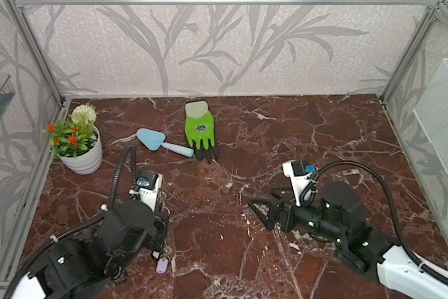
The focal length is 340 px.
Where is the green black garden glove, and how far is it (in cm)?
(199, 120), 115.5 cm
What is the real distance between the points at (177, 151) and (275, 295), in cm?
48.3
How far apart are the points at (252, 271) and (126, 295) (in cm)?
30.8
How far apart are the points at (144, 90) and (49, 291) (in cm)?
87.5
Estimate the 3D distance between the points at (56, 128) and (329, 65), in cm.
88.6
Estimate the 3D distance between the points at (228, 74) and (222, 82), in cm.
4.0
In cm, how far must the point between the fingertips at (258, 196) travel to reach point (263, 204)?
9.1
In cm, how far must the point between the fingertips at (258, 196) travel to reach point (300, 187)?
11.0
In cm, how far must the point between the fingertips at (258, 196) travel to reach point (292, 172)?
11.3
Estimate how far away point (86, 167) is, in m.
0.987
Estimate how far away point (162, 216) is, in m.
0.623
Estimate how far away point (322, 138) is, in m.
1.118
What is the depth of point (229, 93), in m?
1.269
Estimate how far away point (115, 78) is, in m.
1.210
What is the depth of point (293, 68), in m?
1.185
